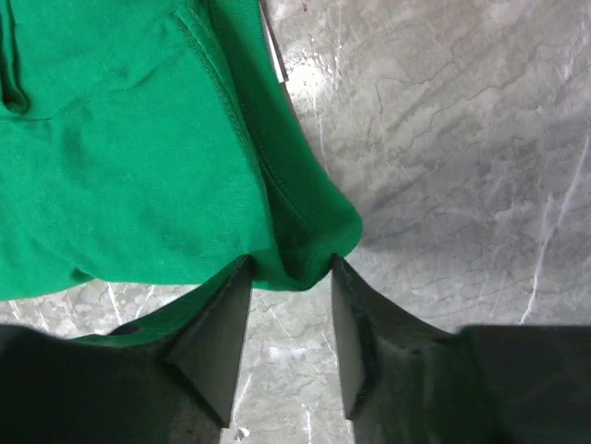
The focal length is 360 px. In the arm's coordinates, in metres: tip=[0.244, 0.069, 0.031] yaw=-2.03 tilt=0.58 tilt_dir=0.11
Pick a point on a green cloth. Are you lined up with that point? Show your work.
Green cloth: pixel (157, 159)
Going straight down, the gripper lands at: (290, 264)
Offset right in the image ≈ -0.068 m
Offset up in the image ≈ 0.037 m
Image right, in the arm's axes = (cos(yaw), sin(yaw)) = (cos(-2.03), sin(-2.03)) = (-0.443, -0.896)
Image up, in the arm's axes = (-sin(yaw), cos(yaw)) = (0.896, -0.443)
Move = offset right × image right + offset up × image up = -0.068 × (-0.443, -0.896) + 0.037 × (0.896, -0.443) = (0.063, 0.045) m
New position = tip + move = (0.244, 0.069) + (0.063, 0.045) = (0.307, 0.114) m
Length of the move = √(0.063² + 0.045²) = 0.077 m
Lined up (within 0.02 m)? 0.077 ≥ 0.02, so no
